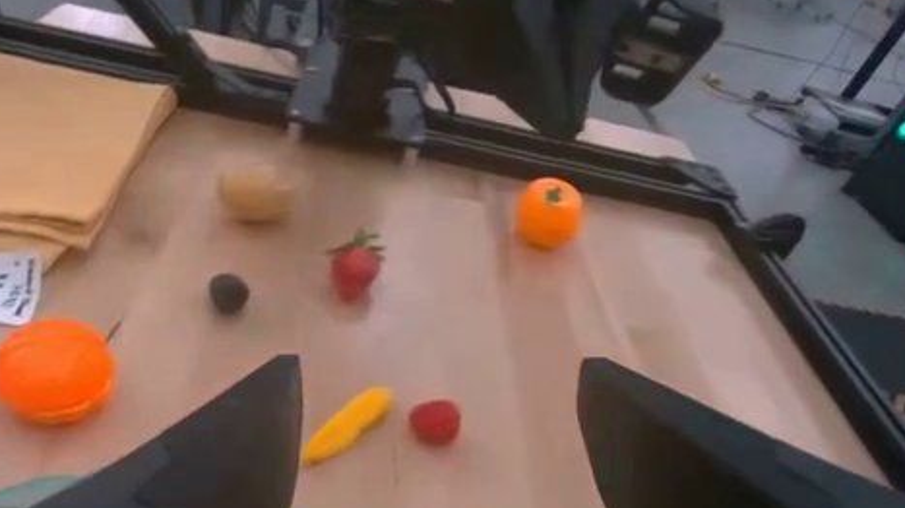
<question>So between the red strawberry at column 357, row 256 and the orange toy fruit at column 55, row 359, which one is the smaller item in reality?</question>
<answer>the red strawberry</answer>
<question>Is the orange toy fruit at column 55, row 359 sitting left or right of the red strawberry at column 357, row 256 in the photo?</question>
<answer>left</answer>
<question>As seen in the frame, should the red strawberry at column 357, row 256 be carried up or down to reach the orange toy fruit at column 55, row 359?</question>
<answer>down</answer>
